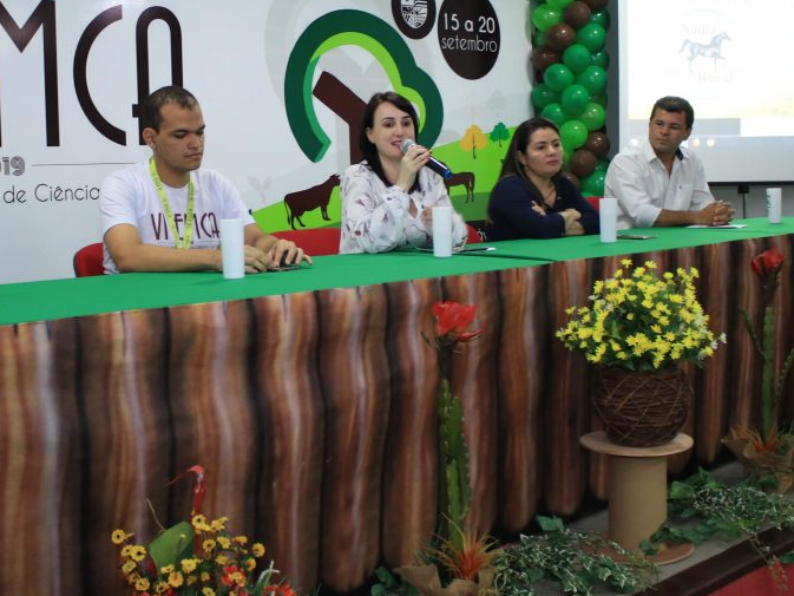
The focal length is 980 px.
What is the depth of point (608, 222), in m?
2.934
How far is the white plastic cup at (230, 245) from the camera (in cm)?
219.4
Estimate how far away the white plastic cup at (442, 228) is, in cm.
259.8
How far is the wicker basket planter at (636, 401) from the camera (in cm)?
226.2
